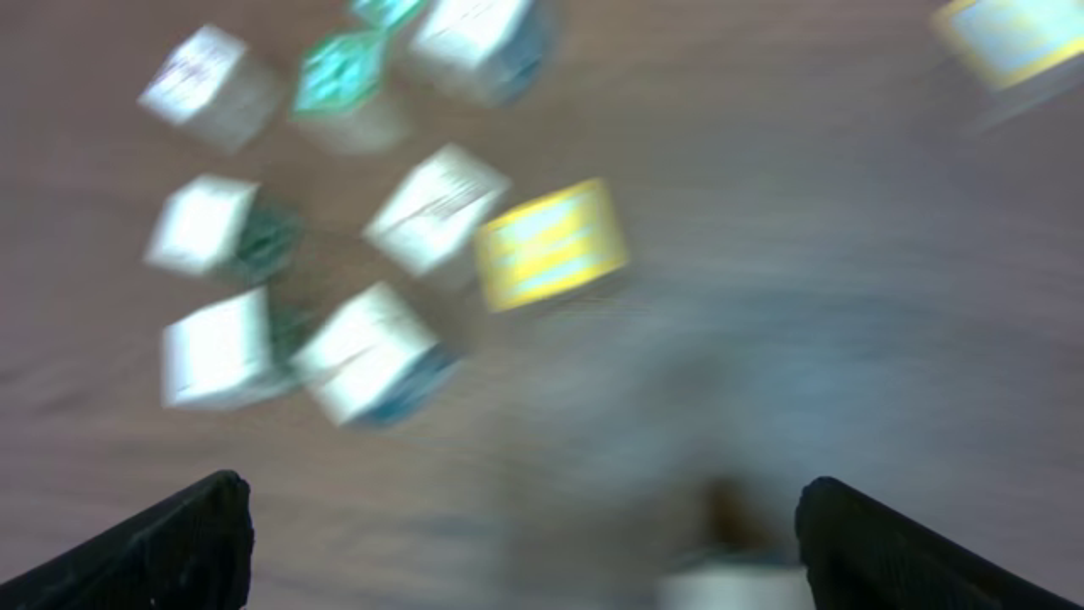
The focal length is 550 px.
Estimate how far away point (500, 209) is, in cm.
20.2
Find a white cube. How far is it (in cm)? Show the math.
Position in the image: (375, 363)
Opposite edges: (329, 320), (412, 409)
Size in the image = sqrt((412 - 329)**2 + (409 - 320)**2) = 122 px
Actual size ~ 4.0 cm
Distance = focal length * actual size / size in the image = 550 * 4.0 / 122 = 18.0 cm
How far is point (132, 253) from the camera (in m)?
0.250
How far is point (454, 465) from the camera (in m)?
0.187
